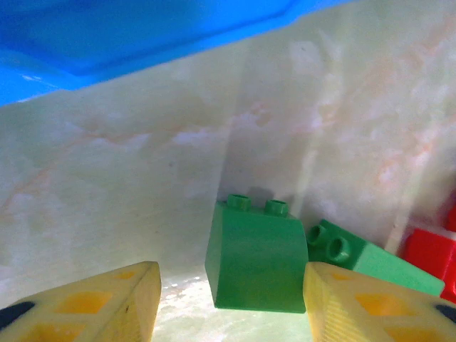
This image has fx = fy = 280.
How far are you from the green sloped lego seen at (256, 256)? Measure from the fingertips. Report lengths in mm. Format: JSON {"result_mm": 9}
